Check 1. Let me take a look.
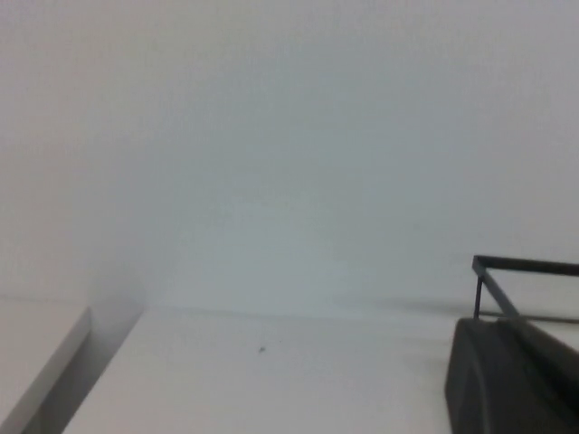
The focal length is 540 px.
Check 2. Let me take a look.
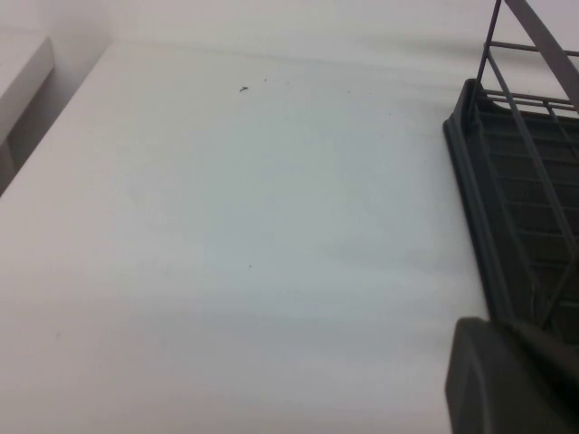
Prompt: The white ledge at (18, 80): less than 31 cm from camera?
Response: No.

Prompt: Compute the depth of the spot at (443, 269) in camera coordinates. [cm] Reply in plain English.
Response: That's 34.6 cm.

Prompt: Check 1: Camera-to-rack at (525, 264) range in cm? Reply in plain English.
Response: Around 56.4 cm.

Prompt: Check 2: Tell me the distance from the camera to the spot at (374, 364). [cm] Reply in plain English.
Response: Depth: 28.9 cm.

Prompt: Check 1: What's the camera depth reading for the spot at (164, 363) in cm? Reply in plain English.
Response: The camera is 52.5 cm from the spot at (164, 363).

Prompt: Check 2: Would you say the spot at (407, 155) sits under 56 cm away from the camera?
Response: Yes.

